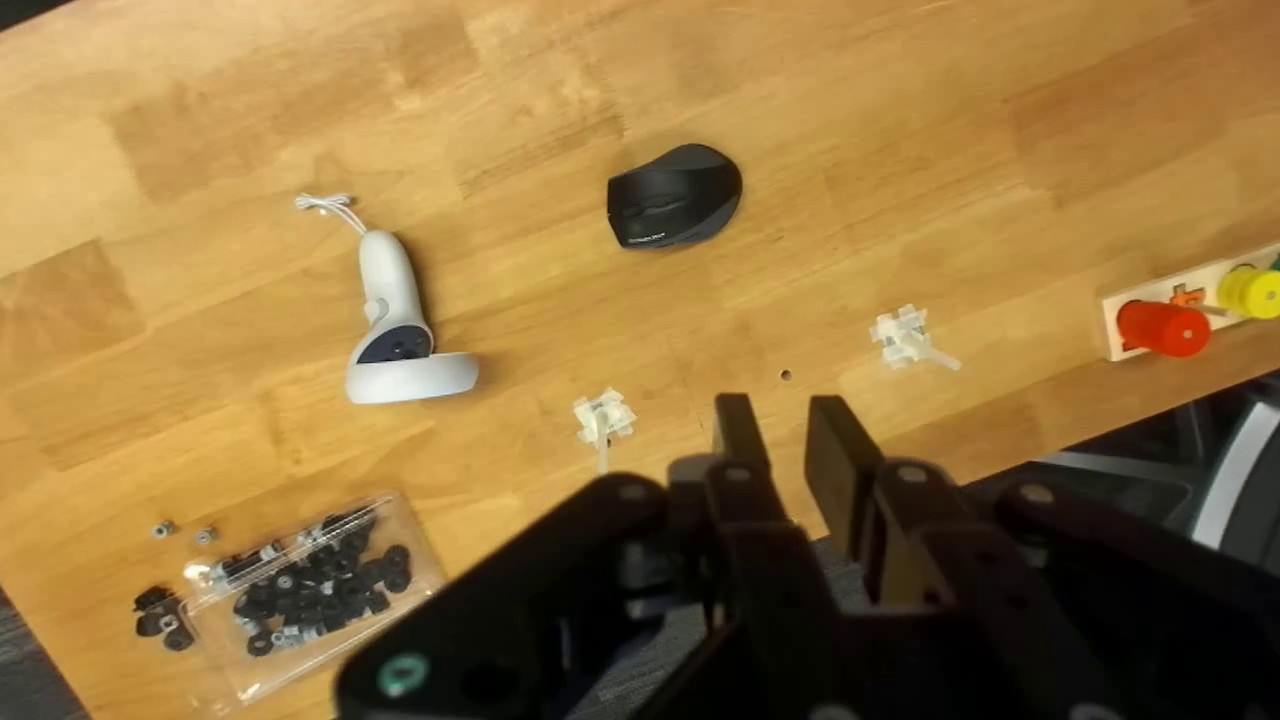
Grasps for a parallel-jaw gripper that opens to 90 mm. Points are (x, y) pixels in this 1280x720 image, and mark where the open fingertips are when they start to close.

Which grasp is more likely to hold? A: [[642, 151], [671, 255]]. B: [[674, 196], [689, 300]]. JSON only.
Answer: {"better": "A", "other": "finger_hits_object"}

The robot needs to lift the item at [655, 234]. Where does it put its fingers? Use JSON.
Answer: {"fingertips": [[651, 144], [698, 255]]}

